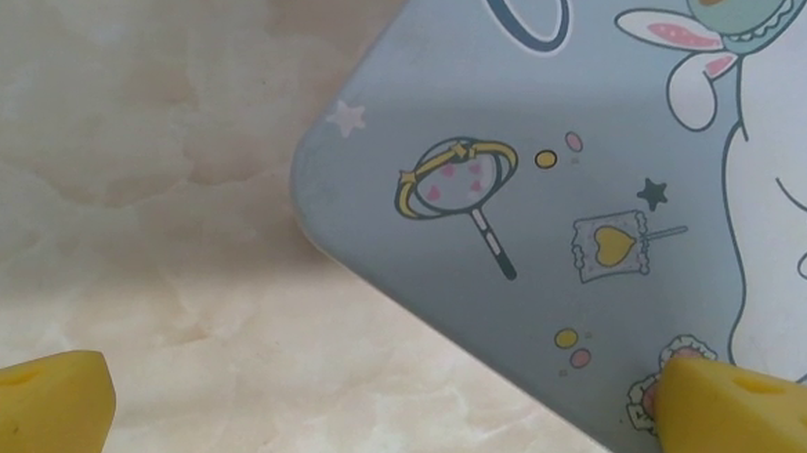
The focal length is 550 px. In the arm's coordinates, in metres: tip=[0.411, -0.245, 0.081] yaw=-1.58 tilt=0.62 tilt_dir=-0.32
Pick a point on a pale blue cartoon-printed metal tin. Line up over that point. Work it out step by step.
Pale blue cartoon-printed metal tin: at (571, 160)
Where the gripper would land: (334, 332)
Gap right in the picture ≈ 0.031 m
Gap up in the picture ≈ 0.038 m
Picture right, in the arm's axes = (cos(yaw), sin(yaw)) = (cos(-1.58), sin(-1.58)) = (-0.009, -1.000)
Picture up, in the arm's axes = (-sin(yaw), cos(yaw)) = (1.000, -0.009)
Move = gap right × picture right + gap up × picture up = 0.031 × (-0.009, -1.000) + 0.038 × (1.000, -0.009) = (0.038, -0.031) m
Goal = tip + move = (0.411, -0.245) + (0.038, -0.031) = (0.449, -0.276) m
Distance to move = √(0.038² + (-0.031)²) = 0.049 m
Lined up already (within 0.02 m)? 0.049 ≥ 0.02, so no
